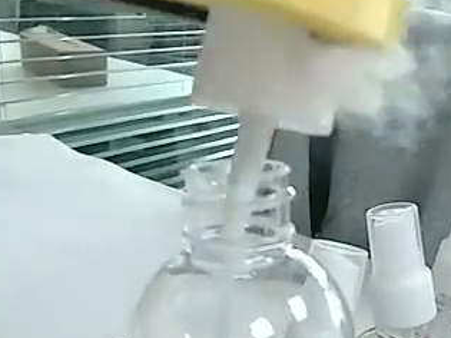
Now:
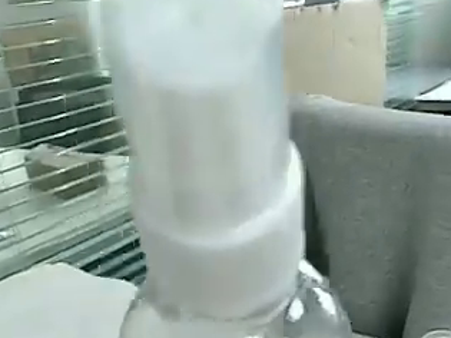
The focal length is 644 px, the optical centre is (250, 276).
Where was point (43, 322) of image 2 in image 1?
[14, 193]
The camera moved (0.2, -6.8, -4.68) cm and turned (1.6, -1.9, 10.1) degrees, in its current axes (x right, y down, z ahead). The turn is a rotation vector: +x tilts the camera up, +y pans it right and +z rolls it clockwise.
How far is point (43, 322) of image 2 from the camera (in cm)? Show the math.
Same point in image 1: (14, 193)
Lens distortion: small
Corrected for the turn = (14, 193) rotated by (-1.6, 1.9, -10.1) degrees = (29, 252)
Disparity in y = 252 - 322 = -70 px
Pixels from centre = 252 - 276 = -24 px
Depth = (focal length × move down - pixels from centre × move ahead) / disparity = (644 × (-6.8) - (-24) × (-4.68)) / (-70) = (-4379.2 - 112.32) / (-70) = -4491.52 / (-70) = 64.2 cm
